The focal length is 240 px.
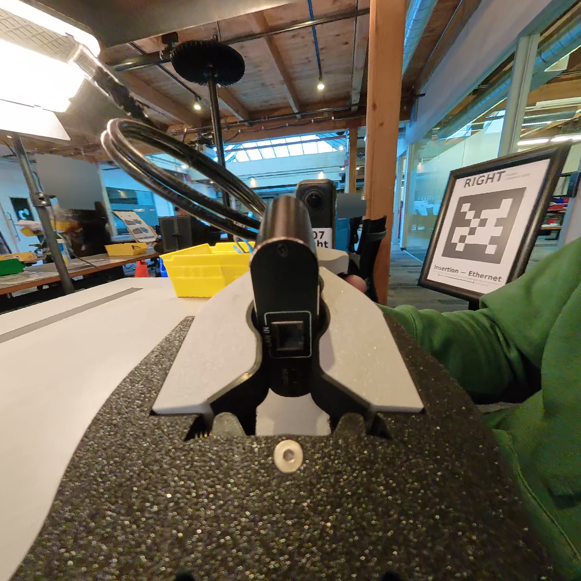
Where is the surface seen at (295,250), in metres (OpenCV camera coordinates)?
(0.001, -0.013, 0.077)

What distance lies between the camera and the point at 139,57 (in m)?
3.096

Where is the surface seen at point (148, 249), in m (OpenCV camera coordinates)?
(-1.529, -0.440, 2.618)

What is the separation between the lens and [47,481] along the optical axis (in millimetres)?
177

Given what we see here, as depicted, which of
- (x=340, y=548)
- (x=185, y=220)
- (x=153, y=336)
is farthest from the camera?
(x=185, y=220)

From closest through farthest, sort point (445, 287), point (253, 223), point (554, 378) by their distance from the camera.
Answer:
1. point (253, 223)
2. point (554, 378)
3. point (445, 287)

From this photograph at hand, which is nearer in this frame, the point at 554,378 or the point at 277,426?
the point at 277,426

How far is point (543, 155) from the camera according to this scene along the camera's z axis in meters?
0.445

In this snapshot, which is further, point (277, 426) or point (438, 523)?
point (277, 426)

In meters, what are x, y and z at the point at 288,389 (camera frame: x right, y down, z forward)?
(-0.001, 0.045, 0.110)

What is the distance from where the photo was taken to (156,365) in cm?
7.3

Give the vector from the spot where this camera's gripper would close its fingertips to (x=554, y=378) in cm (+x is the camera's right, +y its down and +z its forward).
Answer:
(26.3, 9.7, 9.9)

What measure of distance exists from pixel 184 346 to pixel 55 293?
2266 mm

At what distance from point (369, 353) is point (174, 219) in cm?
224.7

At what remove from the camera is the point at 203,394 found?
65 mm

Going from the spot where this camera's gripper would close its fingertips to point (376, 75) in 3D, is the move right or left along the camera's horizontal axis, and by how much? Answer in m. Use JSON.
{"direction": "right", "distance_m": 0.507}

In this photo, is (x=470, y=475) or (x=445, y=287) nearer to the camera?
(x=470, y=475)

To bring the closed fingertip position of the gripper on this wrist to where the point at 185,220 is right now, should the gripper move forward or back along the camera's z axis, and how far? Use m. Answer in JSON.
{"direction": "forward", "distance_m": 1.903}

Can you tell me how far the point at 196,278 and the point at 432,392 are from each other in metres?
0.549

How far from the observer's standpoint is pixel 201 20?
5.828 feet

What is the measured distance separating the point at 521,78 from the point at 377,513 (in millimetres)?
3445

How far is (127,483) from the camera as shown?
46 mm

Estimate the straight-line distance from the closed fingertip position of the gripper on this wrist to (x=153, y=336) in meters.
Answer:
0.347

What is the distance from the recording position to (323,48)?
147.36 inches

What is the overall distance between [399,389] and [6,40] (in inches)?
27.75

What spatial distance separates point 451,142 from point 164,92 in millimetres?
5184

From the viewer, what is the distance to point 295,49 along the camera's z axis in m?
3.680
